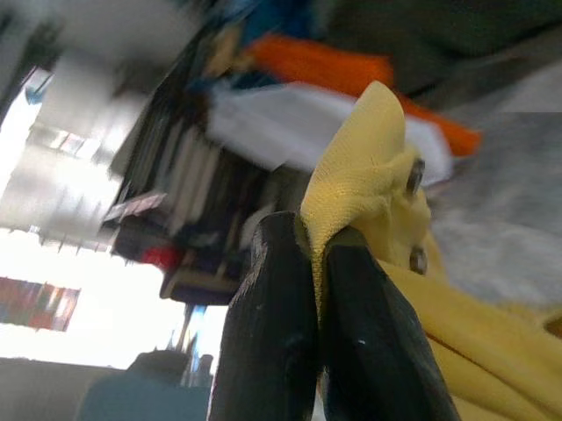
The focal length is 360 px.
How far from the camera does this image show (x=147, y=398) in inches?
37.95

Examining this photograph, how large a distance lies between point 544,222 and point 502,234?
9.7 centimetres

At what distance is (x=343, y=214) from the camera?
0.080 m

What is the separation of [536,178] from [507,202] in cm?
8.6

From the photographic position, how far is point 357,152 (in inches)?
3.67

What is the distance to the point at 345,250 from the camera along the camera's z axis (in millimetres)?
71

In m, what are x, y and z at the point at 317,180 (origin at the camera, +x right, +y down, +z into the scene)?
(0.008, -0.007, 0.089)

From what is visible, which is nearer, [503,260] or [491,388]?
[491,388]

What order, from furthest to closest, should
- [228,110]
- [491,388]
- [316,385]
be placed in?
[228,110]
[491,388]
[316,385]

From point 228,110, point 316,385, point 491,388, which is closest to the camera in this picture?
point 316,385

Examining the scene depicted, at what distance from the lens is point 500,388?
0.297ft

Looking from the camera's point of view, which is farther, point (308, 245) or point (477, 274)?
point (477, 274)

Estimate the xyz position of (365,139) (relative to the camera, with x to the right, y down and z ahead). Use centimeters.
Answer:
(2.2, -1.9, 9.7)

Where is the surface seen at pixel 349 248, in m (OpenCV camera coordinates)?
(0.013, 0.008, 0.071)

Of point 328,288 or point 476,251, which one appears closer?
point 328,288

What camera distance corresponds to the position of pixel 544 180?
2.856ft

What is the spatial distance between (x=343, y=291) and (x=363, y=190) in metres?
0.031

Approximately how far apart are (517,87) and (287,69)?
0.658 metres

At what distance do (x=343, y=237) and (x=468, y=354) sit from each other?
0.050m

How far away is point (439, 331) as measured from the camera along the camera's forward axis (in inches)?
3.66

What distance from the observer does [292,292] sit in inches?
2.48

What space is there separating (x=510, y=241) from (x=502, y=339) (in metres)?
0.956

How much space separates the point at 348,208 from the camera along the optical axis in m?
0.082
